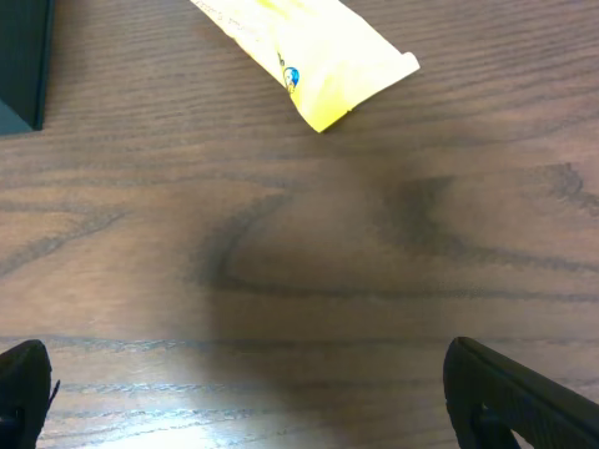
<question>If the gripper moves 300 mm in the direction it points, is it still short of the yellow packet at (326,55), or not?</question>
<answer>No</answer>
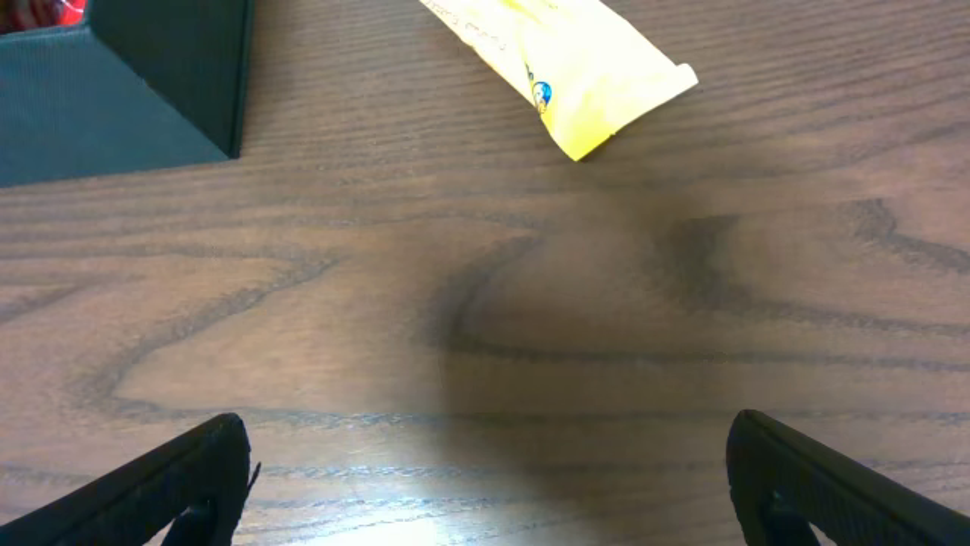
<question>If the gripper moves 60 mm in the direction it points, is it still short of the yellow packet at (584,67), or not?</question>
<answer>Yes</answer>
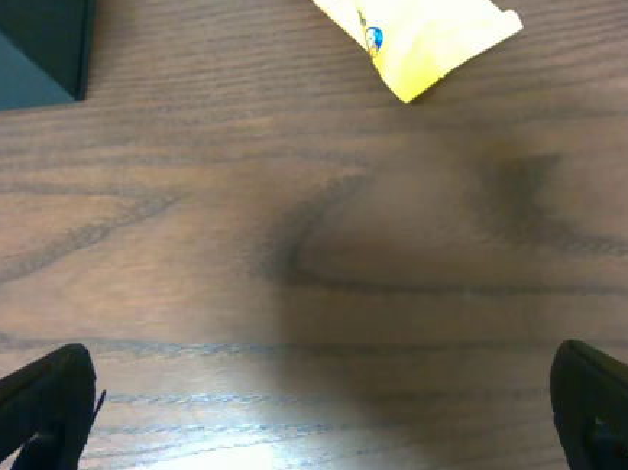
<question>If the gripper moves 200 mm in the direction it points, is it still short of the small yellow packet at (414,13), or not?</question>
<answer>No</answer>
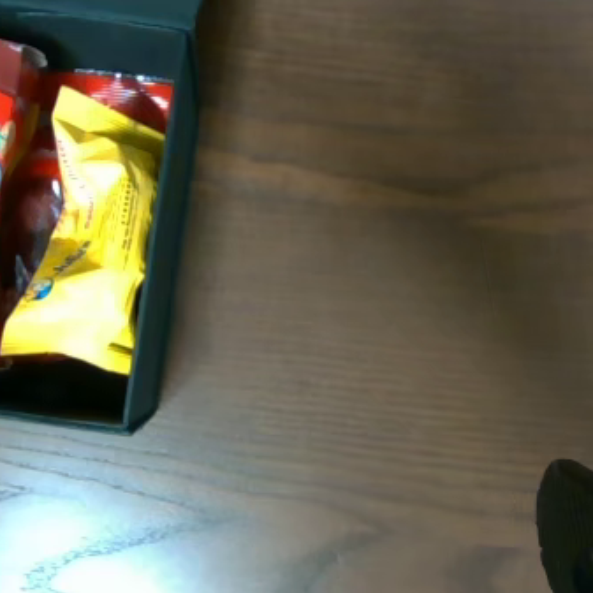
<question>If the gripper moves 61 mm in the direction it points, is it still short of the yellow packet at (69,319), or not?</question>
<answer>Yes</answer>
